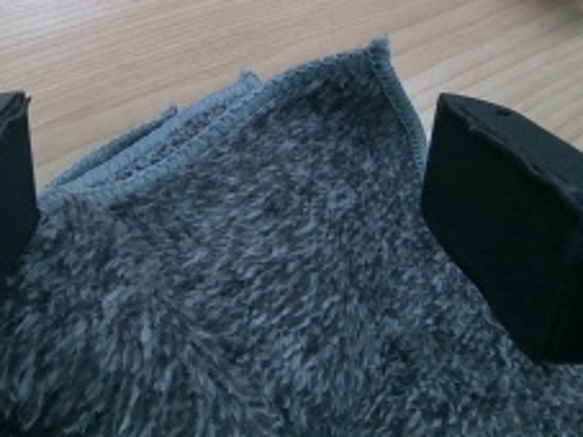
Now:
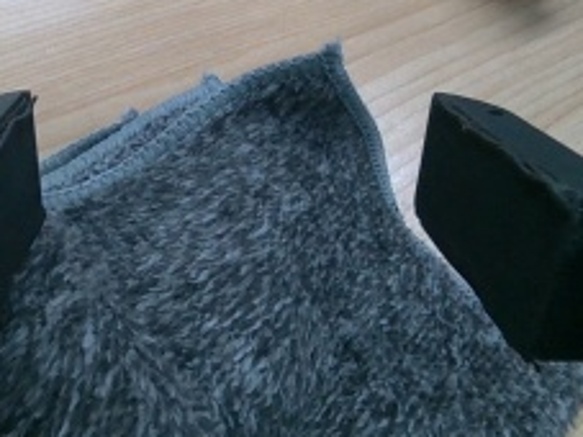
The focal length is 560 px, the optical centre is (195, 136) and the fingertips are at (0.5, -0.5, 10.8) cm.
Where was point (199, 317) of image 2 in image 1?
[246, 314]
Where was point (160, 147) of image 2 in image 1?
[203, 144]
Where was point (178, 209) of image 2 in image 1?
[222, 206]
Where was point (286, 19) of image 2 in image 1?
[321, 16]
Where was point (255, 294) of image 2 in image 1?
[303, 291]
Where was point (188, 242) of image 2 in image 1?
[234, 239]
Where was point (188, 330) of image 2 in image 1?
[236, 327]
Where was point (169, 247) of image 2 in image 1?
[215, 243]
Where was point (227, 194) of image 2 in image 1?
[271, 190]
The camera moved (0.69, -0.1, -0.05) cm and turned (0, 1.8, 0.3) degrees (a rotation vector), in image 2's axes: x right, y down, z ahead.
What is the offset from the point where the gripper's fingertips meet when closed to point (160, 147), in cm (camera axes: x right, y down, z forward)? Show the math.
In image 1: (203, 144)
Lens distortion: small
With the camera's turn undone = (203, 144) rotated by (0, -1.8, -0.3) degrees = (185, 144)
Disparity in x = 185 - 160 = 25 px
Pixels from centre = 185 - 195 = -10 px
Depth = (focal length · move right - pixels from centre · move ahead) / disparity = (560 · 0.69 - (-10) · (-0.05)) / 25 = (386.4 - 0.5) / 25 = 385.9 / 25 = 15.4 cm
Right of the camera = (x - centre x) · depth / focal length = (160 - 195) · 15.4 / 560 = -1.0 cm
Down from the camera = (y - centre y) · depth / focal length = (147 - 136) · 15.4 / 560 = 0.3 cm
From the fingertips = (right, down, depth) - fingertips = (-1.0, 0.3, 15.4) - (0.5, -0.5, 10.8) = (-1.5, 0.8, 4.6) cm
Between the fingers? no
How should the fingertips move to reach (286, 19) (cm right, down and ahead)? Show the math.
In image 1: (321, 16)
Lens distortion: small
With the camera's turn undone = (321, 16) rotated by (0, -1.8, -0.3) degrees = (302, 16)
Disparity in x = 302 - 286 = 16 px
Pixels from centre = 302 - 195 = 107 px
Depth = (focal length · move right - pixels from centre · move ahead) / disparity = (560 · 0.69 - 107 · (-0.05)) / 16 = (386.4 - (-5.35)) / 16 = 391.75 / 16 = 24.5 cm
Right of the camera = (x - centre x) · depth / focal length = (286 - 195) · 24.5 / 560 = 4.0 cm
Down from the camera = (y - centre y) · depth / focal length = (19 - 136) · 24.5 / 560 = -5.1 cm
From the fingertips = (right, down, depth) - fingertips = (4.0, -5.1, 24.5) - (0.5, -0.5, 10.8) = (3.5, -4.6, 13.7) cm
Between the fingers? no
